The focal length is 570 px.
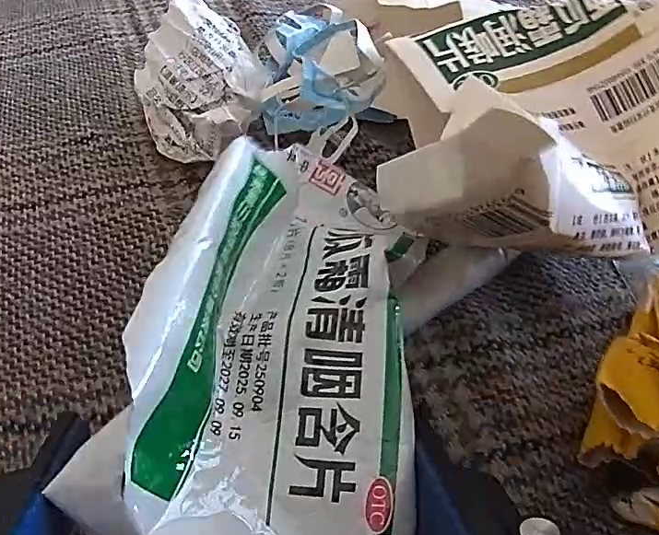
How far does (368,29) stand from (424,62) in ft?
0.186

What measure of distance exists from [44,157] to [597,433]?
0.179 m

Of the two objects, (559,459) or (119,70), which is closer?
(559,459)

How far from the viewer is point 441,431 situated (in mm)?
127

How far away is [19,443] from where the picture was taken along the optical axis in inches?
4.40

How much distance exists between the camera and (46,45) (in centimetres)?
21.8

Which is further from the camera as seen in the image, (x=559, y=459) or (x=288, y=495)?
(x=559, y=459)

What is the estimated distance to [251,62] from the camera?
0.165 m

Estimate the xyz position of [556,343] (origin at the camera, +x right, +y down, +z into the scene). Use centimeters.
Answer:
(6.2, 2.0, 14.6)

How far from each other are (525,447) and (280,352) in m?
0.067

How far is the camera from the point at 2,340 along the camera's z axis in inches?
5.03

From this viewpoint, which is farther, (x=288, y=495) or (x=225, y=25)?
(x=225, y=25)

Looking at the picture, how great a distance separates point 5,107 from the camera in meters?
0.189

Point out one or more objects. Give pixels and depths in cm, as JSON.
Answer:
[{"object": "crumpled leaflet", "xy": [192, 78], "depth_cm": 15.7}, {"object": "torn white carton", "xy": [564, 88], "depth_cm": 13.2}]

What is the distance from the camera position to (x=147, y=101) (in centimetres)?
16.4

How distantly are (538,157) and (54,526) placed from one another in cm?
10.3

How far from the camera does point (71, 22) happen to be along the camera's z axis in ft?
0.758

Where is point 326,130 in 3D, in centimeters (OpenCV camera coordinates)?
(0.0, -4.0, 16.4)
